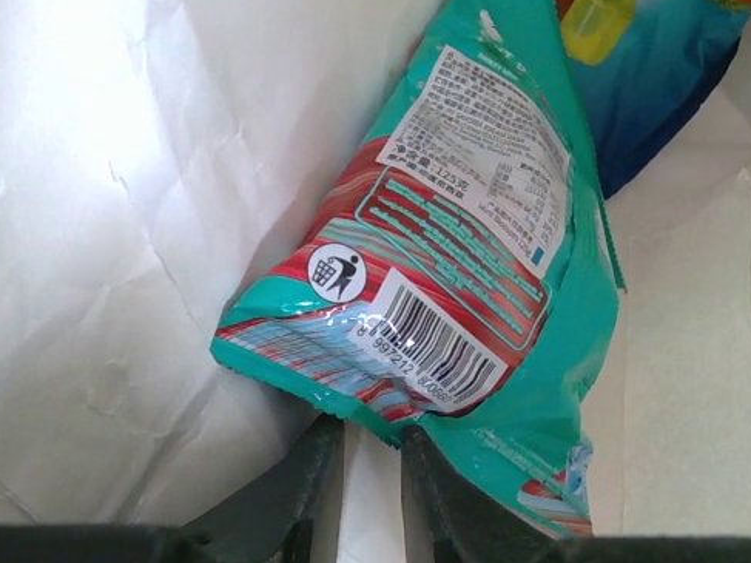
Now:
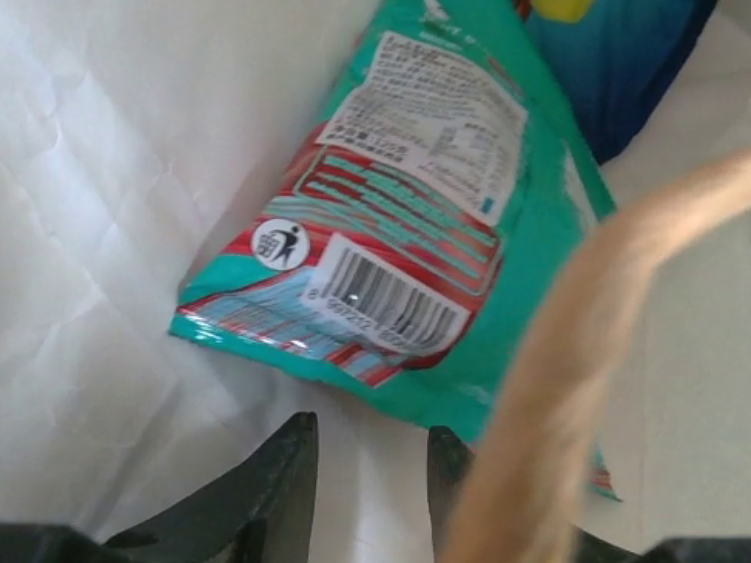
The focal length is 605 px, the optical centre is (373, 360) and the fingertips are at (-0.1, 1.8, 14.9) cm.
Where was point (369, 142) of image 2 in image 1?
[430, 170]
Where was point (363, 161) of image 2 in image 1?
[425, 191]
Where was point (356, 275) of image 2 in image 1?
[408, 316]
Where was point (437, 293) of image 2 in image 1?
[480, 344]
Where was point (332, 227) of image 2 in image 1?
[390, 261]
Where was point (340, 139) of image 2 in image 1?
[401, 162]
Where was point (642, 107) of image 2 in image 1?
[637, 158]
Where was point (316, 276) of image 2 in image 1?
[370, 313]
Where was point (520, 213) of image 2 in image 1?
[566, 268]
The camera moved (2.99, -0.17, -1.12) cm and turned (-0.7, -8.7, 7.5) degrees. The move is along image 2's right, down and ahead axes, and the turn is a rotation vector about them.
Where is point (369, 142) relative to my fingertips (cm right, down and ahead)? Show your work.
Match in image 1: (430, 170)
Lens distortion: small
Without the rotation = (430, 170) rotated by (0.7, 8.7, -7.5) degrees = (498, 145)
Disparity in x = 498 − 369 = 129 px
Pixels from centre = 498 − 373 = 125 px
Depth = (focal length × move right − pixels from centre × move ahead) / disparity = (605 × 2.99 − 125 × (-1.12)) / 129 = (1808.95 − (-140)) / 129 = 1948.95 / 129 = 15.1 cm
Right of the camera = (x − centre x) × depth / focal length = (369 − 373) × 15.1 / 605 = -0.1 cm
Down from the camera = (y − centre y) × depth / focal length = (142 − 360) × 15.1 / 605 = -5.4 cm
From the fingertips = (right, down, depth) − fingertips = (-0.1, -5.4, 15.1) − (-0.1, 1.8, 14.9) = (0.0, -7.2, 0.2) cm
If I closed now, would that point be between the fingertips? no
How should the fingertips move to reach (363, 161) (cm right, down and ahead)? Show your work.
Match in image 1: (425, 191)
Lens distortion: small
Without the rotation = (425, 191) rotated by (0.7, 8.7, -7.5) degrees = (496, 168)
Disparity in x = 496 − 363 = 133 px
Pixels from centre = 496 − 373 = 123 px
Depth = (focal length × move right − pixels from centre × move ahead) / disparity = (605 × 2.99 − 123 × (-1.12)) / 133 = (1808.95 − (-137.76)) / 133 = 1946.71 / 133 = 14.6 cm
Right of the camera = (x − centre x) × depth / focal length = (363 − 373) × 14.6 / 605 = -0.2 cm
Down from the camera = (y − centre y) × depth / focal length = (161 − 360) × 14.6 / 605 = -4.8 cm
From the fingertips = (right, down, depth) − fingertips = (-0.2, -4.8, 14.6) − (-0.1, 1.8, 14.9) = (-0.1, -6.6, -0.3) cm
If I closed now, would that point be between the fingertips? no
